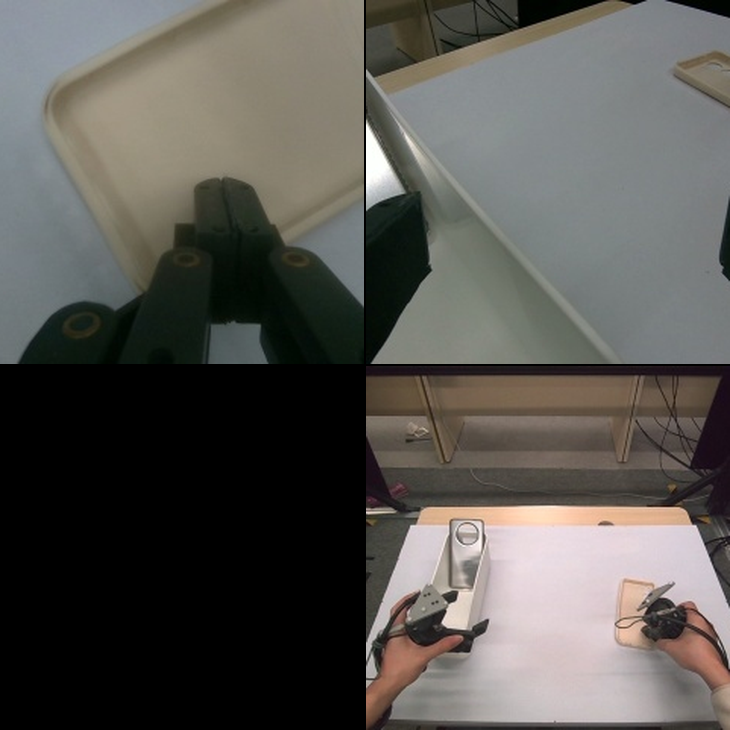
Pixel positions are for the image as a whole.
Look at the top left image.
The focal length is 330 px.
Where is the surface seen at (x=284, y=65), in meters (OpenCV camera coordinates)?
(0.038, -0.043, 0.121)

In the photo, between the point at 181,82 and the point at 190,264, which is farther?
the point at 181,82

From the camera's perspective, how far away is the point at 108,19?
0.12m

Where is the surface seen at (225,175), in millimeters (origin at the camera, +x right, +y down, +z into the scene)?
(13, -2, 102)

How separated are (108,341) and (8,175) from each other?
0.273 ft

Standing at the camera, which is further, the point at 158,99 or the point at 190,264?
the point at 158,99

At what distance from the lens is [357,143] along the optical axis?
120 millimetres

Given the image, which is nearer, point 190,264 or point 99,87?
point 190,264

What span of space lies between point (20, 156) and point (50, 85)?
2.7cm

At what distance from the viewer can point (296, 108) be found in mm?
120

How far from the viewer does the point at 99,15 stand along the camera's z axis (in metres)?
0.12

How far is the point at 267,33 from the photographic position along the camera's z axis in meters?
0.12

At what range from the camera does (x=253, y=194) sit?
0.09 metres

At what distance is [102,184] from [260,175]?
5.5 cm

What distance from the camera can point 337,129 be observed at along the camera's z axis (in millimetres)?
120

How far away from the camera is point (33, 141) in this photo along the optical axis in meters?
0.11

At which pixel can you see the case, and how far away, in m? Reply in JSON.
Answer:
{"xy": [264, 97], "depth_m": 0.120}

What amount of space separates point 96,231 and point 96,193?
0.01m
